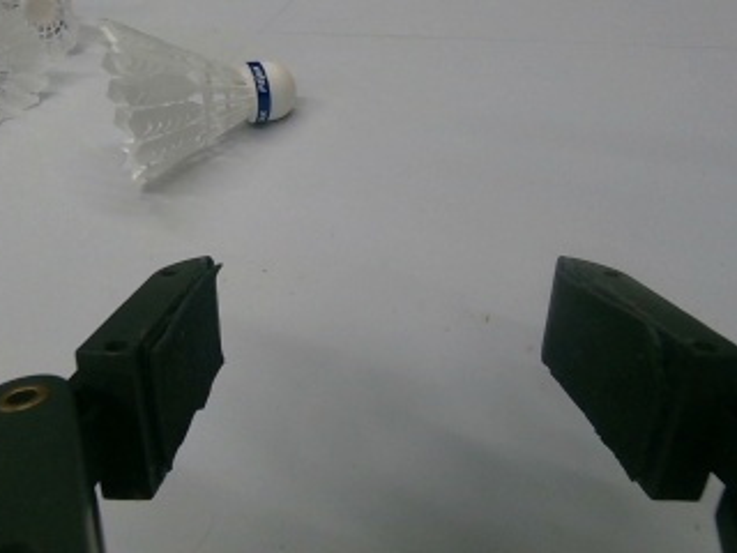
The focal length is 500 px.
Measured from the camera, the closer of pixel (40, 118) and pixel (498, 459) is pixel (498, 459).
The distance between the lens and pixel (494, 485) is 12 cm.
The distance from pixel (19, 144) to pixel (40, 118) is 2 cm.
